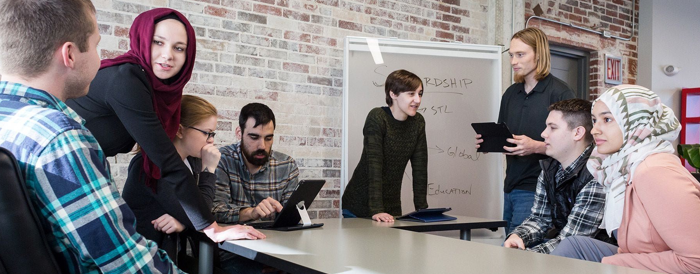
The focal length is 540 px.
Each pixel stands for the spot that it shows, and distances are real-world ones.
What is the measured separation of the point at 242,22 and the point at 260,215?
5.35 ft

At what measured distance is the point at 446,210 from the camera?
9.24 ft

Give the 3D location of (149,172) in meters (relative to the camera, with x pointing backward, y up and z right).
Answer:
(-2.04, -0.13, -0.75)

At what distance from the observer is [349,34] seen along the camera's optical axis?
13.3 feet

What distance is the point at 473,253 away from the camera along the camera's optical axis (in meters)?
1.68

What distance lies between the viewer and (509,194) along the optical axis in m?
3.05

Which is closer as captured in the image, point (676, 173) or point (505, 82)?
point (676, 173)

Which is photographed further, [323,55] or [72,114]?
[323,55]

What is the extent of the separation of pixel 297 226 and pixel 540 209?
109 cm

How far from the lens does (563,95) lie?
119 inches

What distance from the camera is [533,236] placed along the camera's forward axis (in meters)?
2.33

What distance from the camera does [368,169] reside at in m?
3.04

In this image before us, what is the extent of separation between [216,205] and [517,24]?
3168 millimetres

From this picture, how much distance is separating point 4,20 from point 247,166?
6.04 ft

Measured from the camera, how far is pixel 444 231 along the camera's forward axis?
306cm

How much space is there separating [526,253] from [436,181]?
7.44 feet

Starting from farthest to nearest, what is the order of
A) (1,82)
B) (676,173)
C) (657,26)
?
(657,26) → (676,173) → (1,82)

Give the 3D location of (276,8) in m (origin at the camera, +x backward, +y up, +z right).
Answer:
(-3.74, 0.88, -0.50)

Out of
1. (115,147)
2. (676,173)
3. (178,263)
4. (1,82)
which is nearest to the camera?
(1,82)

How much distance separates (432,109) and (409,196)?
0.66 metres

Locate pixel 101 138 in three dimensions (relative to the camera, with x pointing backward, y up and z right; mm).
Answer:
(-1873, -7, -852)

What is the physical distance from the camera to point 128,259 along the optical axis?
3.38ft

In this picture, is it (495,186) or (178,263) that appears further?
(495,186)
